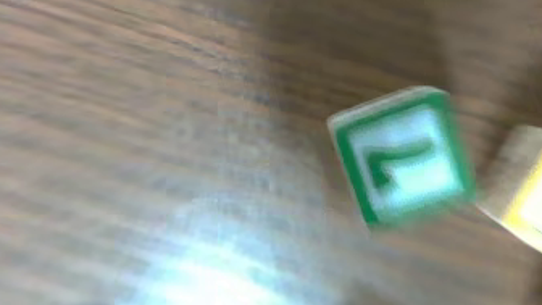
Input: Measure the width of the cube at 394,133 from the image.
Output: 2.9 centimeters
